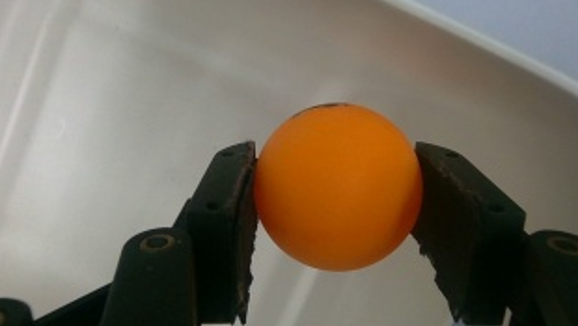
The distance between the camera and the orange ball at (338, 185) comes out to 7.7 cm.
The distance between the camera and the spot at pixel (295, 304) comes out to 23.1 cm.
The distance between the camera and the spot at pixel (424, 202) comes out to 8.8 cm.
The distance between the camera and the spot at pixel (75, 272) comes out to 24.0 cm.
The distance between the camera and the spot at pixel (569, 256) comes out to 6.0 cm.
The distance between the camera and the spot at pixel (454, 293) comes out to 7.4 cm.
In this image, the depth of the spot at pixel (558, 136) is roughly 20.9 cm.
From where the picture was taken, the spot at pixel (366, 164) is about 7.8 cm away.
